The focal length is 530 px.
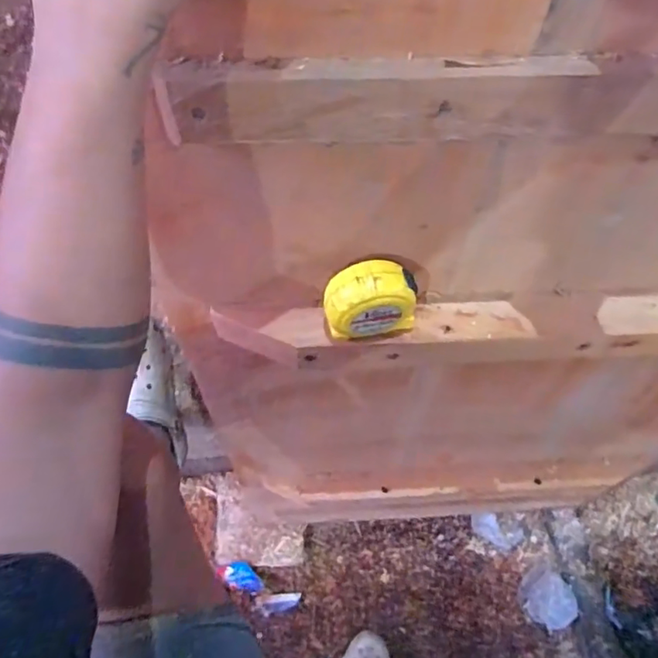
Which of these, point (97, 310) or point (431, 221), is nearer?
point (97, 310)

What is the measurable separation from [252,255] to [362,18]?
0.674 ft

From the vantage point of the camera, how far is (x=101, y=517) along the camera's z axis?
27.5 cm

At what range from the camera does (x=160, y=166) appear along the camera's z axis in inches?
13.65

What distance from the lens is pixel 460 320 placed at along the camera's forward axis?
0.499 metres

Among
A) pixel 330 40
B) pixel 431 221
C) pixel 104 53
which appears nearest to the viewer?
pixel 104 53

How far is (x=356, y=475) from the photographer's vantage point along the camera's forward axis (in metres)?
0.978

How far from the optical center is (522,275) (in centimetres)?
49.2

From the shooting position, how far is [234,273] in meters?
0.455

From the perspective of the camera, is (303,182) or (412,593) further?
(412,593)

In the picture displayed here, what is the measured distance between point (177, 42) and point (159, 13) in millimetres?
74

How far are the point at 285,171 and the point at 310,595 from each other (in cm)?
119.8

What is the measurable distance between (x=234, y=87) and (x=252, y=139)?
0.045 meters

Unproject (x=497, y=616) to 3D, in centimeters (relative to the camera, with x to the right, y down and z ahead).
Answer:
(41.6, 71.0, 131.4)

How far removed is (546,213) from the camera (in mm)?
422

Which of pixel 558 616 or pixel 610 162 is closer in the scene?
pixel 610 162

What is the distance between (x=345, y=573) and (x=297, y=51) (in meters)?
1.289

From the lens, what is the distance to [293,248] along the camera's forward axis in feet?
1.422

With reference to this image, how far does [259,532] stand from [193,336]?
0.882 m

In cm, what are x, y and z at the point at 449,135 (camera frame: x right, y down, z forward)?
(7.5, -12.0, 33.0)

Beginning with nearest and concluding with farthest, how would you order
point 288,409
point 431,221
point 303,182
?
1. point 303,182
2. point 431,221
3. point 288,409

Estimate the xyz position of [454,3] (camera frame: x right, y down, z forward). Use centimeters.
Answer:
(6.6, -17.1, 27.9)

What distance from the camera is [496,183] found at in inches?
15.27
